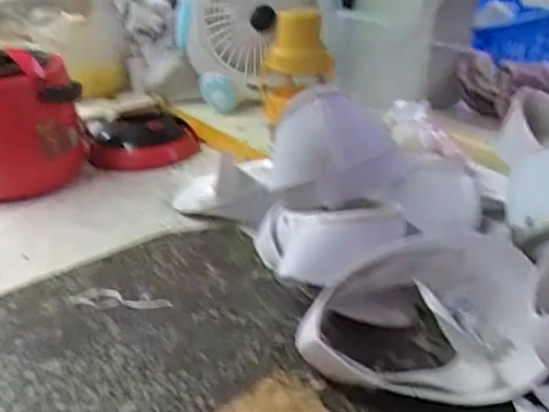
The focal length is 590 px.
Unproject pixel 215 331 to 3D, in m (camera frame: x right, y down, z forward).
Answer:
(-0.050, 0.107, 0.497)

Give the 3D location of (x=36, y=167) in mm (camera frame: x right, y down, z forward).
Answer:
(-303, -50, 745)

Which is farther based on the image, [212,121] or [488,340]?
[212,121]

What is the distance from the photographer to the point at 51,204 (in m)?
0.74

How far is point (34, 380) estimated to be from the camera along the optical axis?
44.7 cm

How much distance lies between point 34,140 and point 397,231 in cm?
49.9

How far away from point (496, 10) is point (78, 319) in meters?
1.36

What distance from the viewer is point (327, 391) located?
1.410 ft

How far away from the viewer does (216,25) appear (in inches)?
35.85

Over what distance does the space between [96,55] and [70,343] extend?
65.7 centimetres

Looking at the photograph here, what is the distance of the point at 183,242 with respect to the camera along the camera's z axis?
61.0cm

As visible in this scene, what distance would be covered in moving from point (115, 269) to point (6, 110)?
266 millimetres

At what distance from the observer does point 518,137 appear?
748 mm

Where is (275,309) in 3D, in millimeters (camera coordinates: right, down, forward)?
(1, 92, 519)

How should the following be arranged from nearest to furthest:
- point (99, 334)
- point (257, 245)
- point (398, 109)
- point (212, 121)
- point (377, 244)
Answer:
point (377, 244), point (99, 334), point (257, 245), point (398, 109), point (212, 121)

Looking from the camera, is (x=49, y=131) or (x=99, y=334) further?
(x=49, y=131)

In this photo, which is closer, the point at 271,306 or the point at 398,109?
the point at 271,306

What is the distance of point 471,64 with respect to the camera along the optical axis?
88.7cm

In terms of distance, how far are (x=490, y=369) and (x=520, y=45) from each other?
1.02 metres

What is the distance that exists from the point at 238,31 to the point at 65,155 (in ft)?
1.09

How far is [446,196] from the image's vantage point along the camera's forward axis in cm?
47.4

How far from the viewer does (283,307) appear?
1.719 ft

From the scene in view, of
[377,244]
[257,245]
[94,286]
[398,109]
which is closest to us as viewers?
[377,244]
